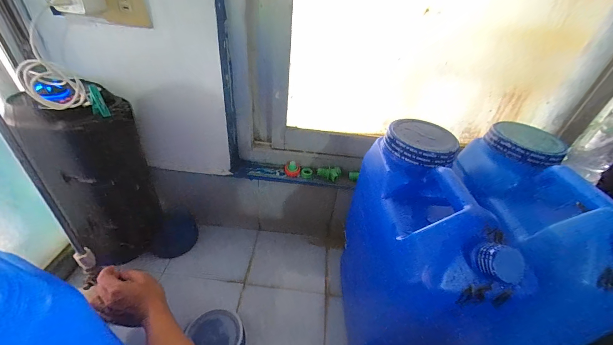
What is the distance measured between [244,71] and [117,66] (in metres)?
0.249

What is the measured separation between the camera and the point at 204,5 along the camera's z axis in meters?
0.458

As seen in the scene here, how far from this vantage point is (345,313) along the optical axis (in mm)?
584

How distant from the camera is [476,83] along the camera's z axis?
568 mm

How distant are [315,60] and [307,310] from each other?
0.603m

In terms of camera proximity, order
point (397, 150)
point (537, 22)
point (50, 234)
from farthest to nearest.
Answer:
point (50, 234), point (537, 22), point (397, 150)

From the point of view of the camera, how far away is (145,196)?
601 mm

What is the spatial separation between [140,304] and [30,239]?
11.60 inches

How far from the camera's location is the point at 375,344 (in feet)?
1.805

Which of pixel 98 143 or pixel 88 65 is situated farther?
pixel 88 65

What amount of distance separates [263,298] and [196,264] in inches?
7.80

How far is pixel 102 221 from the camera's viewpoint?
1.804ft

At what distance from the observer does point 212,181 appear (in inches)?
27.15

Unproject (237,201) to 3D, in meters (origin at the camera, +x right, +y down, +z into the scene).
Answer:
(-0.188, 0.080, 0.729)

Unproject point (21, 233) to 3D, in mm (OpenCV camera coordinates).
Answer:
(-559, 119, 523)

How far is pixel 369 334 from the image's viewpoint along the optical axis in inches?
21.93

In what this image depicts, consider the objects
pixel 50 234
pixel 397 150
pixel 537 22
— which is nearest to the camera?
pixel 397 150

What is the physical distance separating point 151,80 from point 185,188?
0.268 metres

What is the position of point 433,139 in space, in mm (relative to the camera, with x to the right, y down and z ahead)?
(217, -56, 456)

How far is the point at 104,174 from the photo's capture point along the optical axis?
500 millimetres

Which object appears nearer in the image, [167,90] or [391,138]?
[391,138]

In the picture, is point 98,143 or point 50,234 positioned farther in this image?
point 50,234

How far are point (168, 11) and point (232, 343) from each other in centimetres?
63.1
